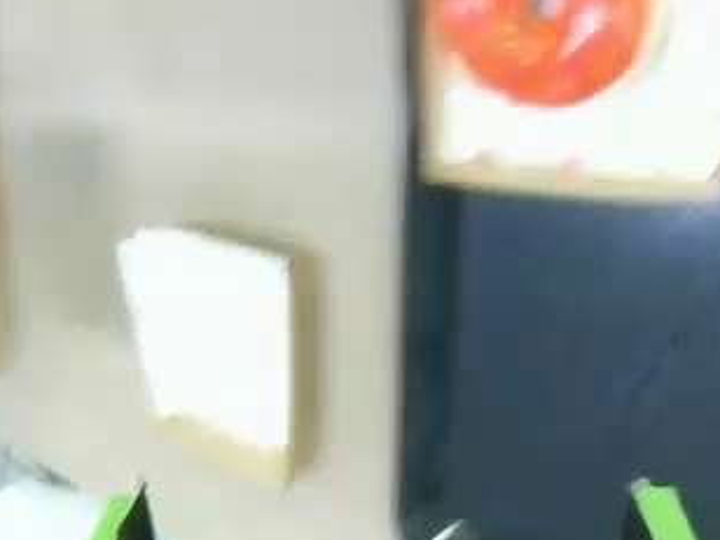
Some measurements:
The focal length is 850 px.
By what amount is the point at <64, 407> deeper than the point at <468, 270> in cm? 29.4 cm.
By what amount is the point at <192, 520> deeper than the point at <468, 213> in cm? 20.9 cm.
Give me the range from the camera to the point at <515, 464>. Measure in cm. 40.4 cm.
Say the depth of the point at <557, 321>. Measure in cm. 37.5 cm.
